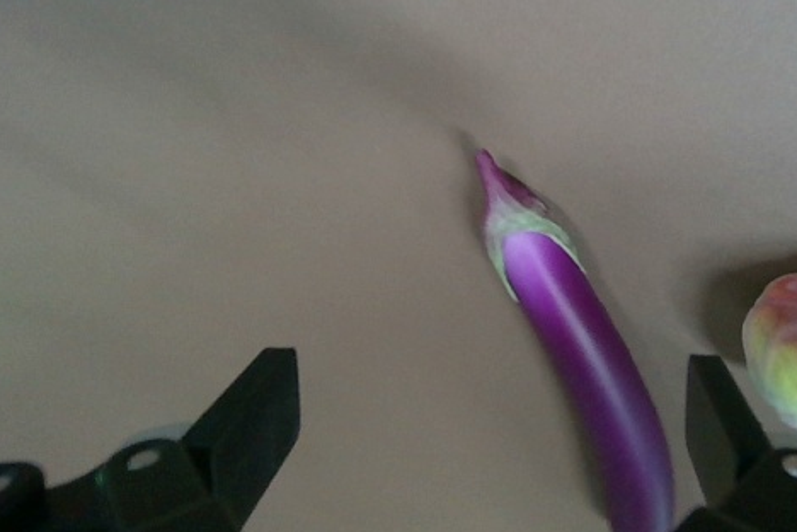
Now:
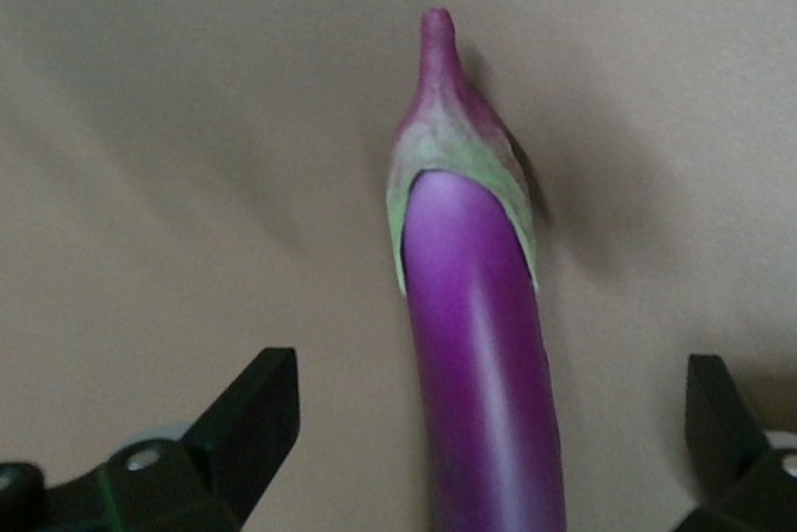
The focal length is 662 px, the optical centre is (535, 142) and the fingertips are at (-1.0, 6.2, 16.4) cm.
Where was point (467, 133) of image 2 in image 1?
[520, 209]
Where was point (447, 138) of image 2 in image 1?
[511, 216]
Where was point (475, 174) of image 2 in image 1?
[531, 228]
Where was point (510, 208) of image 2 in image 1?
[555, 237]
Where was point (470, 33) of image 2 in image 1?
[497, 146]
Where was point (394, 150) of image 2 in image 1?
[484, 229]
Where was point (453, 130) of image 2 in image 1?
[512, 210]
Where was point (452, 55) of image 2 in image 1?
[495, 170]
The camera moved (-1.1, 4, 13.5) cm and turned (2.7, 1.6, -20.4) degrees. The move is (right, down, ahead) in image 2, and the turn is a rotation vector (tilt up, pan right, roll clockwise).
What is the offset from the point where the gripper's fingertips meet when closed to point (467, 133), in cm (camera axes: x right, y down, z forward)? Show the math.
Same point in image 1: (520, 209)
Lens distortion: small
Without the rotation = (520, 209) rotated by (-2.7, -1.6, 20.4) degrees = (474, 227)
Disparity in y = 227 − 133 = 94 px
Pixels from centre = 227 − 142 = 85 px
Depth = (focal length × move down − pixels from centre × move ahead) / disparity = (662 × 4 − 85 × 13.5) / 94 = (2648 − 1147.5) / 94 = 1500.5 / 94 = 16.0 cm
Right of the camera = (x − centre x) × depth / focal length = (467 − 535) × 16.0 / 662 = -1.6 cm
Down from the camera = (y − centre y) × depth / focal length = (133 − 142) × 16.0 / 662 = -0.2 cm
Offset = (right, down, depth) − fingertips = (-1.6, -0.2, 16.0) − (-1.0, 6.2, 16.4) = (-0.6, -6.4, -0.4) cm
Between the fingers? no
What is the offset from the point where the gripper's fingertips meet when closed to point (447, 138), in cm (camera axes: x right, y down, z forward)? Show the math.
Same point in image 1: (511, 216)
Lens distortion: small
Without the rotation = (511, 216) rotated by (-2.7, -1.6, 20.4) degrees = (463, 231)
Disparity in y = 231 − 138 = 93 px
Pixels from centre = 231 − 142 = 89 px
Depth = (focal length × move down − pixels from centre × move ahead) / disparity = (662 × 4 − 89 × 13.5) / 93 = (2648 − 1201.5) / 93 = 1446.5 / 93 = 15.6 cm
Right of the camera = (x − centre x) × depth / focal length = (447 − 535) × 15.6 / 662 = -2.1 cm
Down from the camera = (y − centre y) × depth / focal length = (138 − 142) × 15.6 / 662 = -0.1 cm
Offset = (right, down, depth) − fingertips = (-2.1, -0.1, 15.6) − (-1.0, 6.2, 16.4) = (-1.1, -6.3, -0.8) cm
Between the fingers? no
